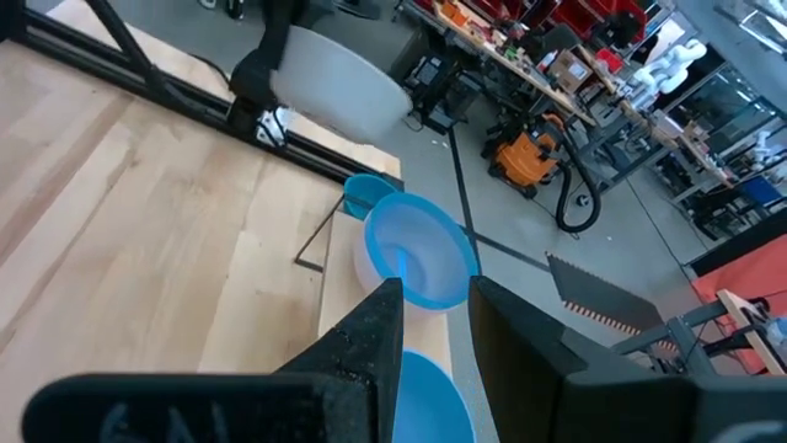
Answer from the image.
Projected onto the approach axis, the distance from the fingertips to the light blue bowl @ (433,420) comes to 21.7 centimetres.
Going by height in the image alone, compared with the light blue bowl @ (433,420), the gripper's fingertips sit higher.
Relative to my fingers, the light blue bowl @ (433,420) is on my right.
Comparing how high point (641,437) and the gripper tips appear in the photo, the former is lower.
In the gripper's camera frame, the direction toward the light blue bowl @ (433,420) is down.
